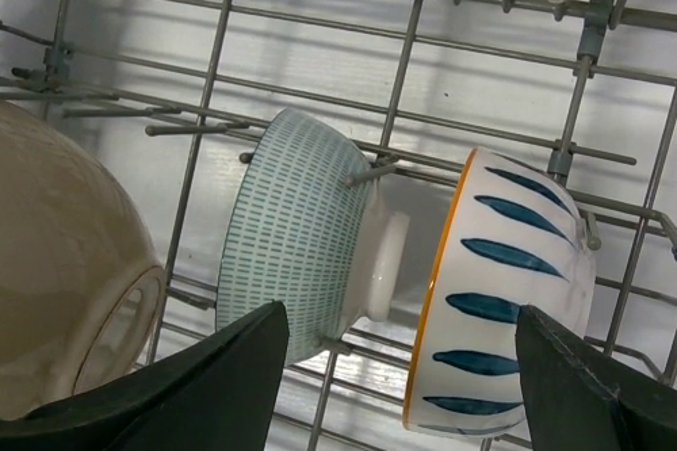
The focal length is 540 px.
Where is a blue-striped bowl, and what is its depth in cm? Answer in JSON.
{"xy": [512, 249], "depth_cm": 16.2}
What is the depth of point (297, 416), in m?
0.323
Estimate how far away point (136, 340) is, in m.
0.171
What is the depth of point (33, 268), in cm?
13.1
